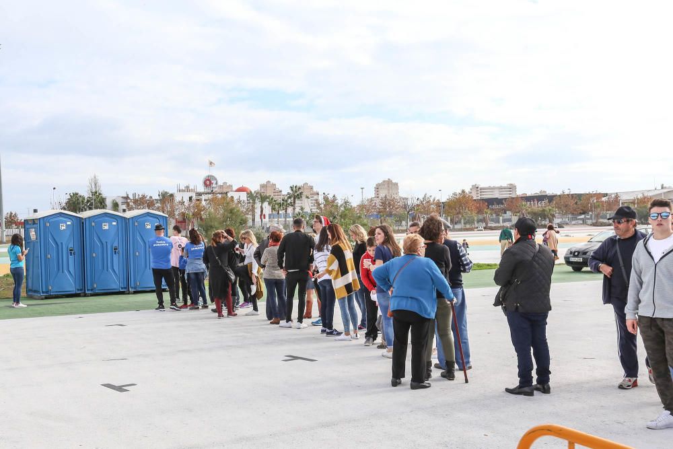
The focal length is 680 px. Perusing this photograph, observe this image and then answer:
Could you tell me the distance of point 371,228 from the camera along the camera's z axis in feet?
31.4

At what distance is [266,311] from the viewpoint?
42.8 ft

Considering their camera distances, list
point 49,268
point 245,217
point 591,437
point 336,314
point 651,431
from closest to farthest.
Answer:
1. point 591,437
2. point 651,431
3. point 336,314
4. point 49,268
5. point 245,217

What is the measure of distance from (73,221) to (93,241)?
2.28 ft

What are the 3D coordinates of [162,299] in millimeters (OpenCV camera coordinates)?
(-3629, 1558, 14109)

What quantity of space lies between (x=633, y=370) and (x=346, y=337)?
4493 millimetres

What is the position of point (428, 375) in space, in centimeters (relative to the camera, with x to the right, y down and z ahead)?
(95, 157, 703)

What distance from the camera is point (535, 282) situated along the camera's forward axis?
6297 mm

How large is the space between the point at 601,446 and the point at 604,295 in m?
4.38

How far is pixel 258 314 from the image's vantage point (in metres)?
13.2

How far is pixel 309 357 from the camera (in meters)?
8.54

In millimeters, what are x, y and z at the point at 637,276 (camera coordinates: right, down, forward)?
(2449, 421, 5500)

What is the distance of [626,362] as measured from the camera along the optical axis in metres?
6.39

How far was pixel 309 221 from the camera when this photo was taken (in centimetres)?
5569

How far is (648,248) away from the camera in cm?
540

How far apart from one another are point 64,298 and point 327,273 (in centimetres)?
965

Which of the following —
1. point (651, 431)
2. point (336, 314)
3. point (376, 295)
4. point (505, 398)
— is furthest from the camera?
point (336, 314)

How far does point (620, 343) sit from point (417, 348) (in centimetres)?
192

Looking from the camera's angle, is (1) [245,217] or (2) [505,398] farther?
(1) [245,217]

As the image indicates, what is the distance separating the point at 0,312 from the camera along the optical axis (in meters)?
14.2

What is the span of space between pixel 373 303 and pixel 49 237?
10.7m

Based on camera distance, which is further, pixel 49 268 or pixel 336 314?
pixel 49 268
